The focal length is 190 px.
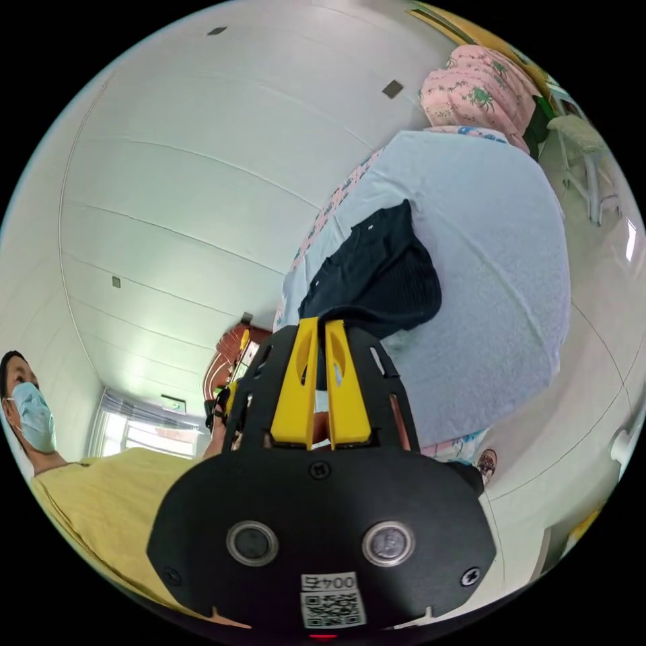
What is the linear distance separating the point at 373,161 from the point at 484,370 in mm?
1092

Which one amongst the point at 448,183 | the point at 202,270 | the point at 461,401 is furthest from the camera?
the point at 202,270

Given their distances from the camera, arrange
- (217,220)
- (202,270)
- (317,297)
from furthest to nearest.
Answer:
1. (202,270)
2. (217,220)
3. (317,297)

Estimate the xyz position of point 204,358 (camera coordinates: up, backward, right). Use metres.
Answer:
(-0.404, -2.111, -1.540)

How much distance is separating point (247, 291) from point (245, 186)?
89.5 cm

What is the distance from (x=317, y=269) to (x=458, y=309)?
71.8 cm

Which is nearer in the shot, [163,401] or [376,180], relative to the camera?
[376,180]

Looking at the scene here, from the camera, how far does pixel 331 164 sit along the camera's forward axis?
1010mm

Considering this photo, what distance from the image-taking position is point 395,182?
55.3cm

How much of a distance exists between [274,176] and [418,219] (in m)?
1.109

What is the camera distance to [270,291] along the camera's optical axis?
165.7 centimetres

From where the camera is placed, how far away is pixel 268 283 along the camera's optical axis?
160.2cm

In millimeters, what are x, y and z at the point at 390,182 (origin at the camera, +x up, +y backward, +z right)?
(562, -576, 260)

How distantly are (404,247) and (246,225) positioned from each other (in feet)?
4.115

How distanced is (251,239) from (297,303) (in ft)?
2.481

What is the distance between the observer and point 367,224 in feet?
2.032

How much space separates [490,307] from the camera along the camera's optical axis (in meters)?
0.246

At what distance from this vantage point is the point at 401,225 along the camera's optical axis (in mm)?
452

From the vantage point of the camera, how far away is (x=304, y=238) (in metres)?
1.352

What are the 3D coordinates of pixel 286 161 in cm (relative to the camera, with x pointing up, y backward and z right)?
(111.0, -94.9, -24.9)

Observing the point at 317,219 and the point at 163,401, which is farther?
the point at 163,401

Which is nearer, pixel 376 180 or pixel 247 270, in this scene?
pixel 376 180

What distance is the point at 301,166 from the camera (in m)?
0.993
